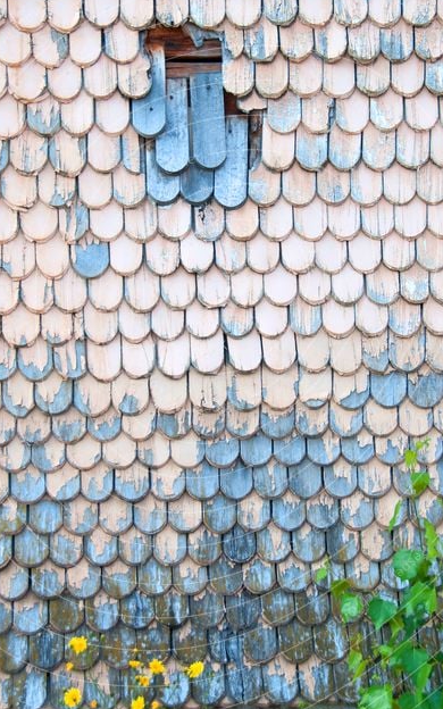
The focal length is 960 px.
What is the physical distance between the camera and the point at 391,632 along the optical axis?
3391 mm

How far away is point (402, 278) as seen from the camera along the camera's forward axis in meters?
3.37

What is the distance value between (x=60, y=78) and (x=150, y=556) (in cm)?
167

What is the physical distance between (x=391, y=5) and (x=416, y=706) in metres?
2.28

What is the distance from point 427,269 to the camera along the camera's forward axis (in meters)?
3.37

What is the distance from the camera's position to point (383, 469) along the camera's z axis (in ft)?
11.2

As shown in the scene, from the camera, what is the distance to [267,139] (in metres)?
3.30

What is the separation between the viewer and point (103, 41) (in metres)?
3.23

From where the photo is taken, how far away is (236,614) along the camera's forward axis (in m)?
3.41

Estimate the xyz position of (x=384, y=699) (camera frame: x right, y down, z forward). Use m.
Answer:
(0.50, 1.05, 2.96)

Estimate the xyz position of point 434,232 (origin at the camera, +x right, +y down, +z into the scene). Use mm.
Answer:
(746, -428, 3353)

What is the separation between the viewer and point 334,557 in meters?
3.42

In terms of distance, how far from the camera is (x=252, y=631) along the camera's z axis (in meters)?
3.41

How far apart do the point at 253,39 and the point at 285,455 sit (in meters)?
1.44

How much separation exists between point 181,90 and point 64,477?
1.40 metres

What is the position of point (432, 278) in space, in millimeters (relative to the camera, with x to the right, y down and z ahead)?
(740, -265, 3370)

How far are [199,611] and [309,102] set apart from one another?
1.81 meters

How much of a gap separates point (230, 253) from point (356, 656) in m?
1.38
